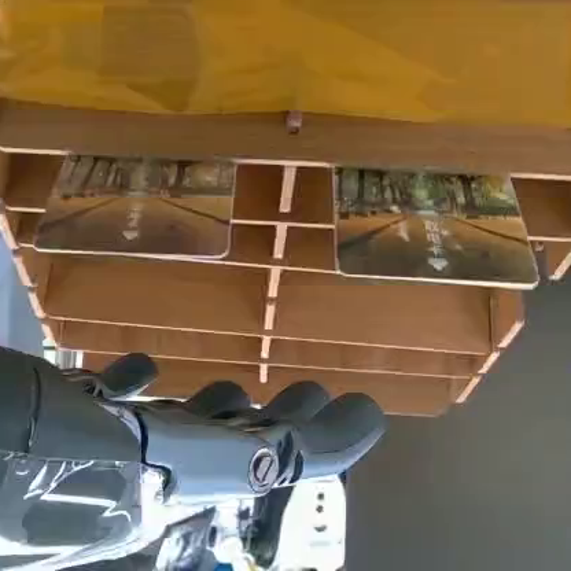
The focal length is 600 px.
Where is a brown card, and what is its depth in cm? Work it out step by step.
Position in the image: (133, 206)
Opposite edges: (49, 202), (231, 210)
Apparent size = √((231 − 49)² + (210 − 202)²) = 182 px
Real size ≈ 5.3 cm
Depth = focal length × real size ÷ apparent size = 600 × 5.3 ÷ 182 = 17.5 cm
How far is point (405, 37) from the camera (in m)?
0.19
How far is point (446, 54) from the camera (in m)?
0.19
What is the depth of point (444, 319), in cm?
26.1
